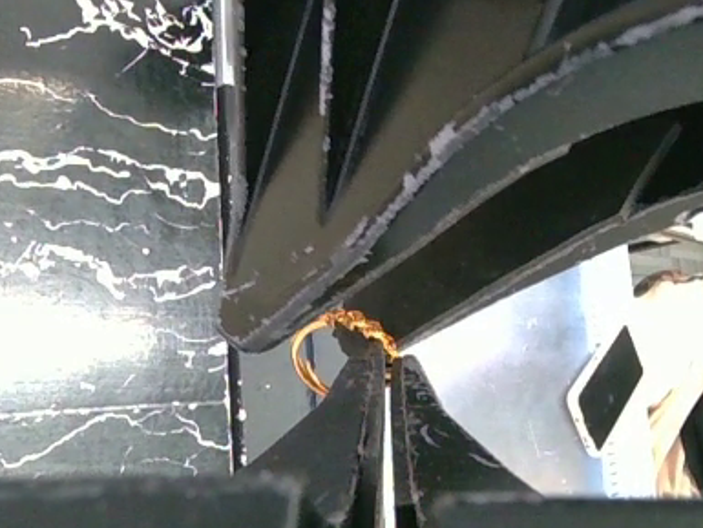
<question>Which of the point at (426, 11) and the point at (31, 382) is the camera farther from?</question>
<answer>The point at (31, 382).</answer>
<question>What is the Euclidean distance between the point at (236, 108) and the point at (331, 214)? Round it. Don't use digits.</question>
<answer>Three centimetres.</answer>
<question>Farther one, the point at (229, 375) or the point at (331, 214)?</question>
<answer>The point at (229, 375).</answer>
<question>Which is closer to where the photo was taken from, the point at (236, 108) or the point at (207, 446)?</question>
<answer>The point at (236, 108).</answer>
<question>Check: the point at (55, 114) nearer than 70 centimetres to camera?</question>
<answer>Yep.</answer>
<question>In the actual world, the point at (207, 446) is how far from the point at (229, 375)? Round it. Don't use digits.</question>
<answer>Five centimetres.</answer>
